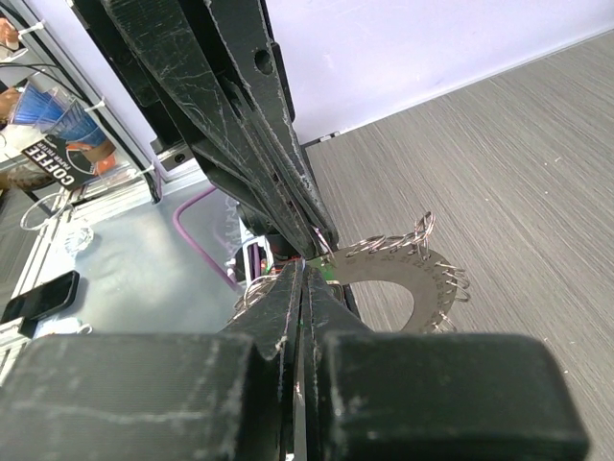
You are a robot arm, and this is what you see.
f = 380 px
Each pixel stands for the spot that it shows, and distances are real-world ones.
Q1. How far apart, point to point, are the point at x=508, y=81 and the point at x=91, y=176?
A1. 89.9 cm

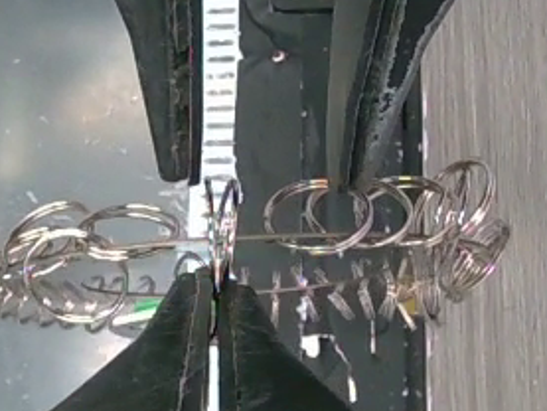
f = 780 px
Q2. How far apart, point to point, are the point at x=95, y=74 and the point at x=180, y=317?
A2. 39.6 cm

